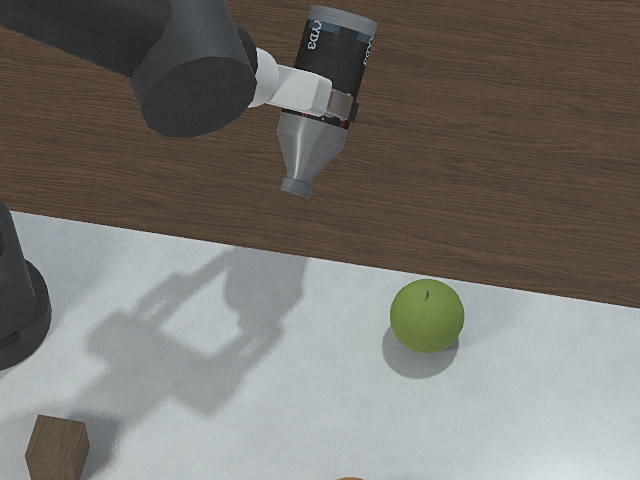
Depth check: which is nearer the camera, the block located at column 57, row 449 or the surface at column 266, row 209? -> the block located at column 57, row 449
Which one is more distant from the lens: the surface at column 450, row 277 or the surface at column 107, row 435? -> the surface at column 450, row 277
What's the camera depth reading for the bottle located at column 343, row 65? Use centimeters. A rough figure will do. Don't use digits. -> two hundred seventeen centimetres
